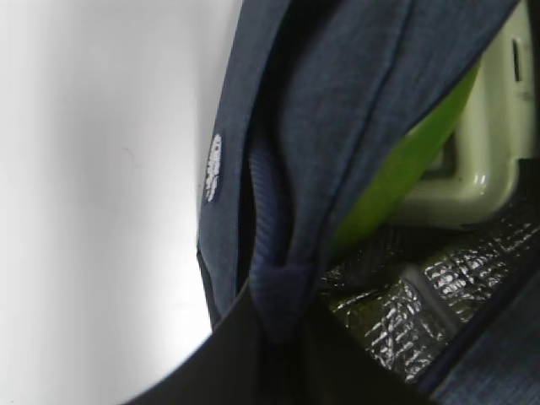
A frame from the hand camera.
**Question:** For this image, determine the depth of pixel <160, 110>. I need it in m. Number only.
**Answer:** 0.284

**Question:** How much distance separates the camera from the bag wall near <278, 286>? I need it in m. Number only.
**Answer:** 0.096

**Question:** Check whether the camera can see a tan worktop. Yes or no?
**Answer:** No

